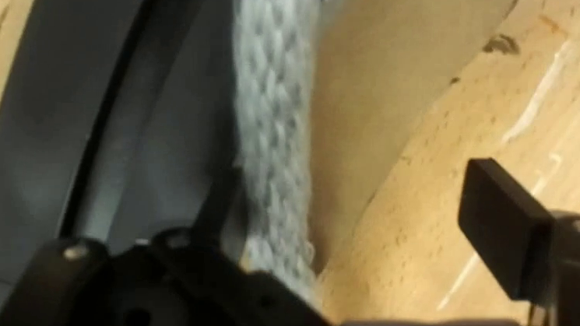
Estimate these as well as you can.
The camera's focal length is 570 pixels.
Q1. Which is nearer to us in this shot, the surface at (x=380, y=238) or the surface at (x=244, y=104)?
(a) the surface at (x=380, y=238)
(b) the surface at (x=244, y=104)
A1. b

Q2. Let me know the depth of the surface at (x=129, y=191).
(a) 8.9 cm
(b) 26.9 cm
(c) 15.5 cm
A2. c

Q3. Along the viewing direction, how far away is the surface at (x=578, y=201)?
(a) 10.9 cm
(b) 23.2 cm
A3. b

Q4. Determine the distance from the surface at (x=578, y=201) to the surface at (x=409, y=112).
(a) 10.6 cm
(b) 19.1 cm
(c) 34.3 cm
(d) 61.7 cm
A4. a

